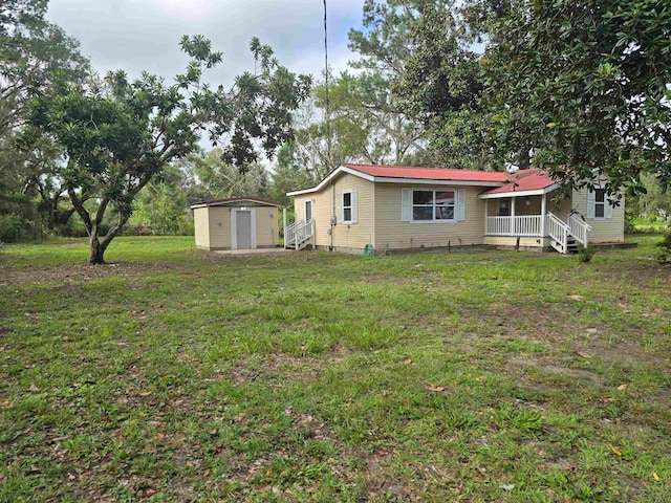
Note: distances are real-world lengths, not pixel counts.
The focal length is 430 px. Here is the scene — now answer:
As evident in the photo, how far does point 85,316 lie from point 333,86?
26.1m

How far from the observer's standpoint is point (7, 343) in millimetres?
4574

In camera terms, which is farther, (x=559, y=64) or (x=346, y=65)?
(x=346, y=65)

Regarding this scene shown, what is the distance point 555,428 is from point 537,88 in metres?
3.14

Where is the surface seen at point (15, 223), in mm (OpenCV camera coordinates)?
(-16661, -1445, 22109)

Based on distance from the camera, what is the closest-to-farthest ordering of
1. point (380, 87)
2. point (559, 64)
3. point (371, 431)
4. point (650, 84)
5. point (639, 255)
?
1. point (371, 431)
2. point (650, 84)
3. point (559, 64)
4. point (639, 255)
5. point (380, 87)

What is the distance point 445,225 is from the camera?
1555cm

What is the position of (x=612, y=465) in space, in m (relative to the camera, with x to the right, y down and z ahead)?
(1.51, 1.17, 2.31)

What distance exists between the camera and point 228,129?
13.9m

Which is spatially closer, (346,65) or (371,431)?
(371,431)

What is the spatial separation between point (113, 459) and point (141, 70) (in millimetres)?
12449

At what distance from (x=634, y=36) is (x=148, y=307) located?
21.8 ft

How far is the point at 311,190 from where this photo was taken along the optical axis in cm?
1767

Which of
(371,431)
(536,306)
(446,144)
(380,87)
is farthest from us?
(380,87)

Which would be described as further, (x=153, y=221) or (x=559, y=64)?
(x=153, y=221)

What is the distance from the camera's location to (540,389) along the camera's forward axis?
3.31 metres

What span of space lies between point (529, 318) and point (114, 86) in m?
12.7

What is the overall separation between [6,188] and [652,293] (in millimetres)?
26836

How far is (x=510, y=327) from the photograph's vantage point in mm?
5070

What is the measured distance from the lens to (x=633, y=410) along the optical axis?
295 centimetres

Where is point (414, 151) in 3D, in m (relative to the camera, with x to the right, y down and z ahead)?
(6.13, -7.76, 32.94)

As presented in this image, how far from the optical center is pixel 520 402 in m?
3.08

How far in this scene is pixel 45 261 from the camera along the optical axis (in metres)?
13.4
